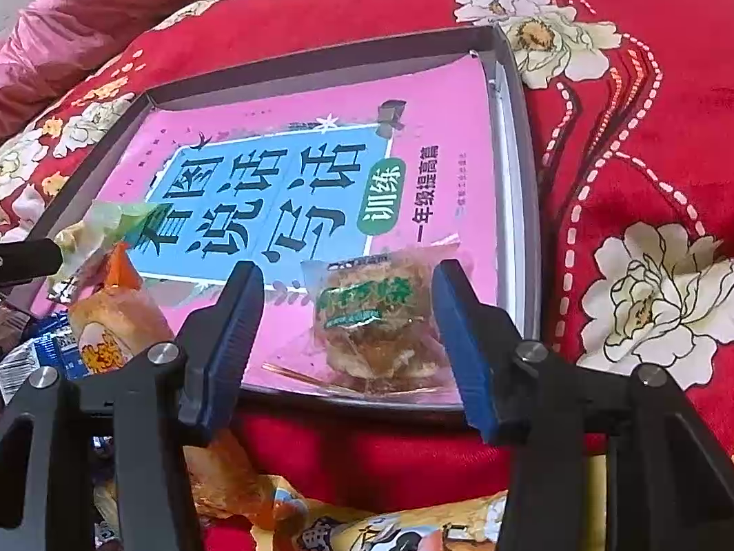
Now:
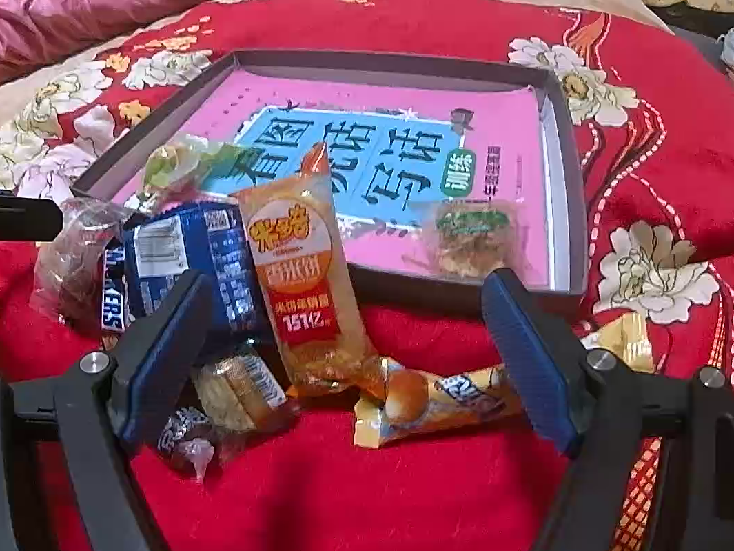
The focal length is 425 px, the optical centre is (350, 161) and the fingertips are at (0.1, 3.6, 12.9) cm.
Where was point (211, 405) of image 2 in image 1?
[110, 525]
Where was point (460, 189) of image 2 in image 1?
[383, 221]
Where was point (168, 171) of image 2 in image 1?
[68, 258]
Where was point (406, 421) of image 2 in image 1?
out of view
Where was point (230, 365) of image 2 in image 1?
[113, 489]
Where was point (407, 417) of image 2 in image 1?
out of view
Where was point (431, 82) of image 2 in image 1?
[357, 73]
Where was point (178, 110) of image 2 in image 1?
[92, 176]
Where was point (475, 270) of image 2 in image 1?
[369, 370]
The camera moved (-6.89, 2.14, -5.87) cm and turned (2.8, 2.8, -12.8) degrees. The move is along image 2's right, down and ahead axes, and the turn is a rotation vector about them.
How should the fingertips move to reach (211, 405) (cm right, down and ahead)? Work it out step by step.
Match in image 1: (110, 525)
Lens distortion: too large to triangulate
Depth by eye ≈ 14.5 cm
Right of the camera ≈ -5.6 cm
Down from the camera ≈ 9.9 cm
From the fingertips = (right, down, depth) - fingertips = (-5.6, 9.9, 14.5) - (0.1, 3.6, 12.9) = (-5.7, 6.3, 1.6) cm
Would closing now pinch that exact spot? no
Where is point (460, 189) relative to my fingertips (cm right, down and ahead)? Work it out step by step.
Match in image 1: (383, 221)
Lens distortion: small
Without the rotation = (383, 221) rotated by (-2.8, -2.8, 12.8) degrees = (346, 246)
Parallax in x = 346 - 460 = -114 px
Pixels from centre = 346 - 350 = -4 px
Depth = (focal length × move right - pixels from centre × move ahead) / parallax = (425 × (-6.89) - (-4) × (-5.87)) / (-114) = (-2928.25 - 23.48) / (-114) = -2951.73 / (-114) = 25.9 cm
Right of the camera ≈ 6.9 cm
Down from the camera ≈ 1.8 cm
From the fingertips = (right, down, depth) - fingertips = (6.9, 1.8, 25.9) - (0.1, 3.6, 12.9) = (6.8, -1.8, 13.0) cm
Would closing now pinch that exact spot? no
